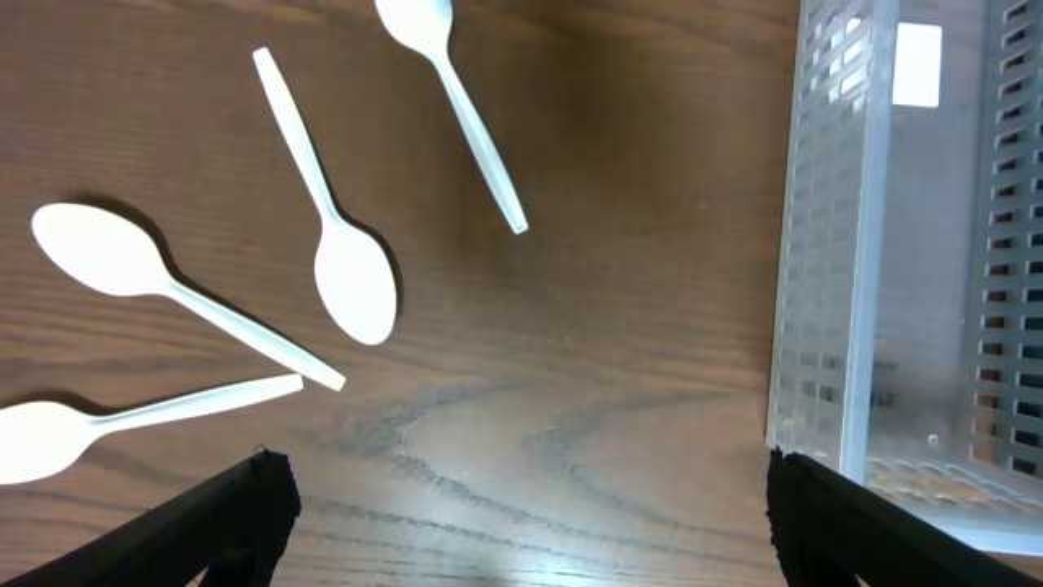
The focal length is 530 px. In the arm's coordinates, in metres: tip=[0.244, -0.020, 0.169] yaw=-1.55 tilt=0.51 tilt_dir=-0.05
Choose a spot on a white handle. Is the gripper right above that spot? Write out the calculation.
White handle: at (245, 393)
Spot straight below the gripper: (512, 376)
Offset right in the picture ≈ -0.139 m
Offset up in the picture ≈ -0.011 m
Picture right, in the arm's axes = (cos(yaw), sin(yaw)) = (cos(-1.55), sin(-1.55)) = (0.021, -1.000)
Picture up, in the arm's axes = (-sin(yaw), cos(yaw)) = (1.000, 0.021)
Move = offset right * picture right + offset up * picture up = -0.139 * (0.021, -1.000) + (-0.011) * (1.000, 0.021) = (-0.014, 0.139) m
Goal = tip + move = (0.244, -0.020) + (-0.014, 0.139) = (0.230, 0.119) m
Length of the move = sqrt((-0.014)^2 + 0.139^2) = 0.140 m
Lined up (within 0.02 m)? 0.140 >= 0.02, so no
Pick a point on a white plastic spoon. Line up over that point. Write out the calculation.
White plastic spoon: at (49, 432)
Spot straight below the gripper: (512, 376)
Offset right in the picture ≈ -0.238 m
Offset up in the picture ≈ -0.031 m
Picture right, in the arm's axes = (cos(yaw), sin(yaw)) = (cos(-1.55), sin(-1.55)) = (0.021, -1.000)
Picture up, in the arm's axes = (-sin(yaw), cos(yaw)) = (1.000, 0.021)
Move = offset right * picture right + offset up * picture up = -0.238 * (0.021, -1.000) + (-0.031) * (1.000, 0.021) = (-0.036, 0.237) m
Goal = tip + move = (0.244, -0.020) + (-0.036, 0.237) = (0.208, 0.217) m
Length of the move = sqrt((-0.036)^2 + 0.237^2) = 0.240 m
Already lined up (within 0.02 m)? 0.240 >= 0.02, so no
